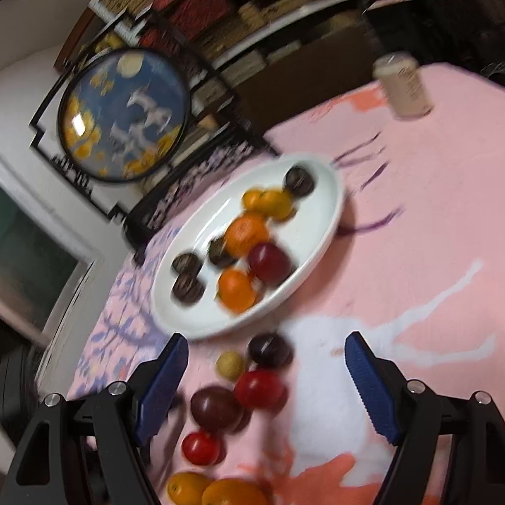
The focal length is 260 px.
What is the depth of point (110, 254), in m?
1.262
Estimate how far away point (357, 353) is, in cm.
10.0
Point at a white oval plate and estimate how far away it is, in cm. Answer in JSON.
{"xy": [307, 236], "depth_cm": 24.0}
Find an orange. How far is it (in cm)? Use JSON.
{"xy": [247, 230], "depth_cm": 24.2}
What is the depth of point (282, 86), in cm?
89.6
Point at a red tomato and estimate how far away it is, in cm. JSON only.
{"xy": [201, 448], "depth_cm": 14.3}
